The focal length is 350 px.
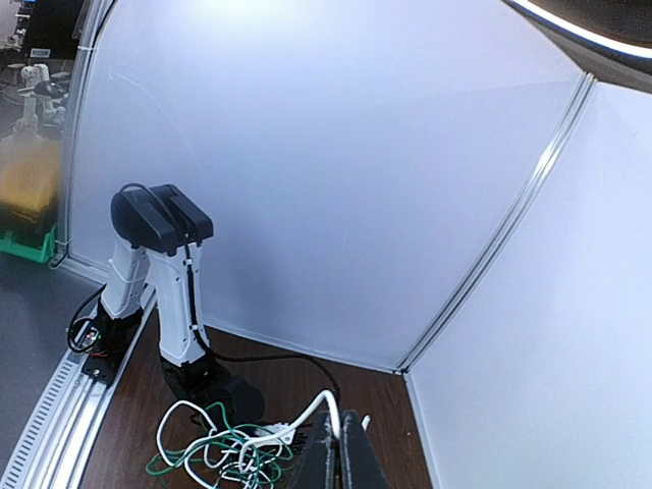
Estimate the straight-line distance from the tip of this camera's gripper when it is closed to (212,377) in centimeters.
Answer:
46.5

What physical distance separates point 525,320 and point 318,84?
0.633 meters

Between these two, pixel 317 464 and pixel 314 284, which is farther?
pixel 314 284

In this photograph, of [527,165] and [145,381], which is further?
[527,165]

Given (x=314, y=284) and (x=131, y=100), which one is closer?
(x=131, y=100)

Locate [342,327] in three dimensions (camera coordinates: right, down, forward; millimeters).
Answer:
(31, 225, 900)

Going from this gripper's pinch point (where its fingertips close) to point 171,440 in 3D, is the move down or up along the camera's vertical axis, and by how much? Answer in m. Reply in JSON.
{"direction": "down", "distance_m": 0.304}

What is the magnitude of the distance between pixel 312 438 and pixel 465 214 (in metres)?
0.758

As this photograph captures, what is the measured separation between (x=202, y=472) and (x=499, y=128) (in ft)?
2.928

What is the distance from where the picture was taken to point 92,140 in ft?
1.973

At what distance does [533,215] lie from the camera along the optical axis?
2.319 ft

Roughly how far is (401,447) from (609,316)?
54.1cm

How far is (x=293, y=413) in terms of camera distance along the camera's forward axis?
688 mm

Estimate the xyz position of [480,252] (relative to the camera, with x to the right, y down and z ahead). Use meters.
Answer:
(0.374, 0.024, 0.813)

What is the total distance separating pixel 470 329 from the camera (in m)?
0.796

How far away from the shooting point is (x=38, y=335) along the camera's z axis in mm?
515

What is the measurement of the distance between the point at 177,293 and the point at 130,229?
0.104 m

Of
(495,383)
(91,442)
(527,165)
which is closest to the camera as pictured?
(91,442)

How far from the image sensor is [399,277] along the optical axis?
83.3 cm

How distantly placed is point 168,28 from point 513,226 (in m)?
0.865

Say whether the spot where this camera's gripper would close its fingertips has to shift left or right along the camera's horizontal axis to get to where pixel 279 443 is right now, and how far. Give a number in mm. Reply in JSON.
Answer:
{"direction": "left", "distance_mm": 82}

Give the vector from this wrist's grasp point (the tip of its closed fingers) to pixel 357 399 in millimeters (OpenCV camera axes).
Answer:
(63, 334, 702)

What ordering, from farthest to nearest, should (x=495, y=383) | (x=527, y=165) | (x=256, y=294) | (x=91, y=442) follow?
1. (x=256, y=294)
2. (x=527, y=165)
3. (x=495, y=383)
4. (x=91, y=442)

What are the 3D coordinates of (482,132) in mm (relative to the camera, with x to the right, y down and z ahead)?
(321, -233, 662)

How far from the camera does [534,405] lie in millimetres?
531

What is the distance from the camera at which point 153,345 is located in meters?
0.665

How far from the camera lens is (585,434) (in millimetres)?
402
